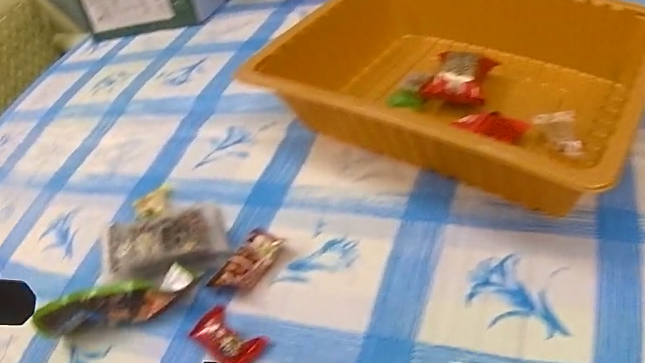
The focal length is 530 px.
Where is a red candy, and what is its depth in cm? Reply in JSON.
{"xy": [234, 352], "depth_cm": 27.9}
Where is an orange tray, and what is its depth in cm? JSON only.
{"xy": [577, 52], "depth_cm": 37.2}
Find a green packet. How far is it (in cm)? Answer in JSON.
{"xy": [113, 305], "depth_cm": 30.6}
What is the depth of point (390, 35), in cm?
46.0
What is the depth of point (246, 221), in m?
0.363
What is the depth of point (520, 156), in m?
0.253
